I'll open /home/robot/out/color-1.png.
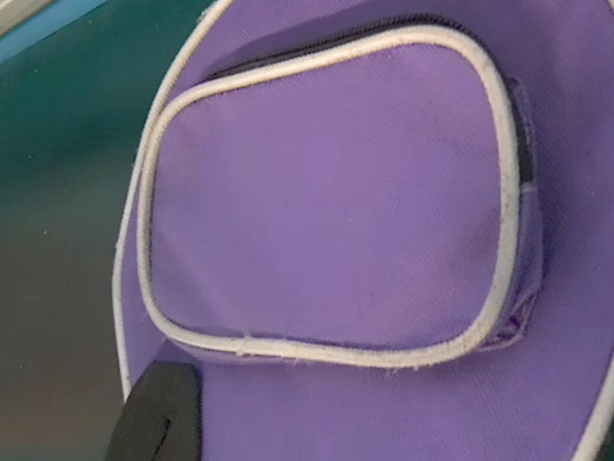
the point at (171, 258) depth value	9.1 inches
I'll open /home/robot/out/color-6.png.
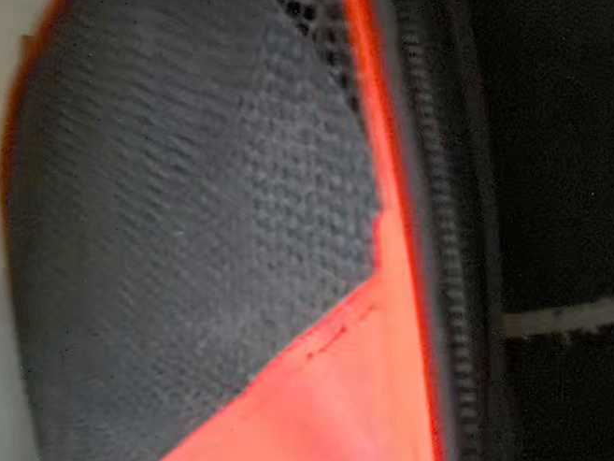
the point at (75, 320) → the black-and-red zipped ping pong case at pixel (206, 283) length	2.3 inches
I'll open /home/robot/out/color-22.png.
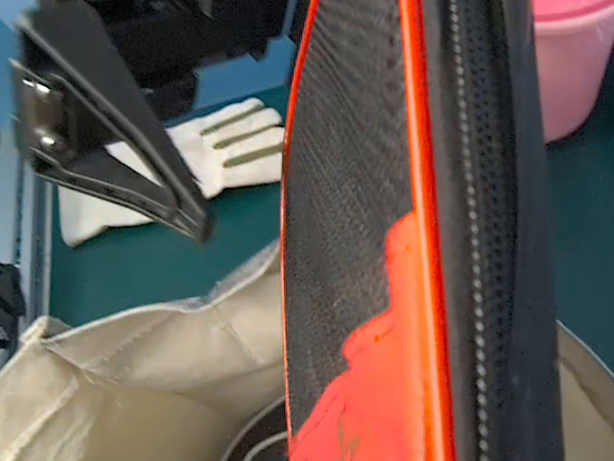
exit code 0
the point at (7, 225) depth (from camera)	30.9 inches
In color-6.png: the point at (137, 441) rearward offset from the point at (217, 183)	1.2 inches
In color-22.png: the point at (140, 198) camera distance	9.3 inches
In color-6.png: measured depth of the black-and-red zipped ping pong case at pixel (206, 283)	4.9 inches
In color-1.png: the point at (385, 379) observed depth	6.7 inches
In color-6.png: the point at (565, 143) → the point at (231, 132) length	2.3 inches
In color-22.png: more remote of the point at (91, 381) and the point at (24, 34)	the point at (91, 381)
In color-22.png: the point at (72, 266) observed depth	28.8 inches
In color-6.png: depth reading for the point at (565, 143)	4.1 inches
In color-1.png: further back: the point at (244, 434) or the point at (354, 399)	the point at (244, 434)
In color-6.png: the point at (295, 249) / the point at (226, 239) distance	0.7 inches
